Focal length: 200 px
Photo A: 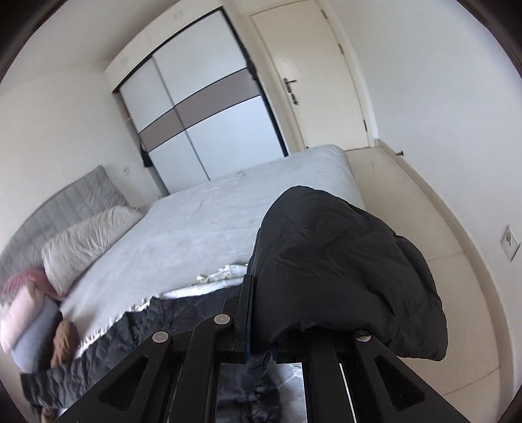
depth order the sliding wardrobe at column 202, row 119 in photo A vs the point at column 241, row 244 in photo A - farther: The sliding wardrobe at column 202, row 119 in photo A
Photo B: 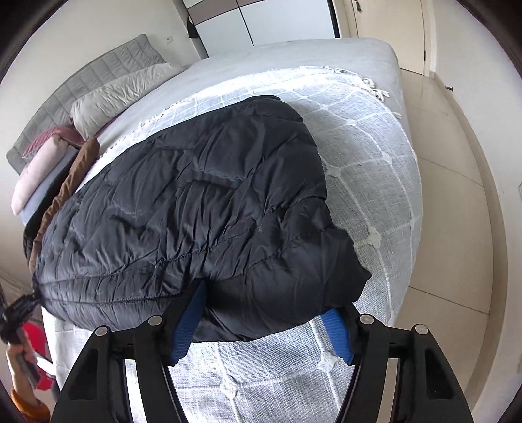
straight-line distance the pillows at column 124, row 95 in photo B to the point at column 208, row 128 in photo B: 142 cm
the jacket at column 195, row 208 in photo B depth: 12 cm
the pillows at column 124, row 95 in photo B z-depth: 90 cm
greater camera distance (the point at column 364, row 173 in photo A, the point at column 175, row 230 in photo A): The point at column 364, row 173 in photo A
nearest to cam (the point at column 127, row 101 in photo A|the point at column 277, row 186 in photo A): The point at column 277, row 186 in photo A
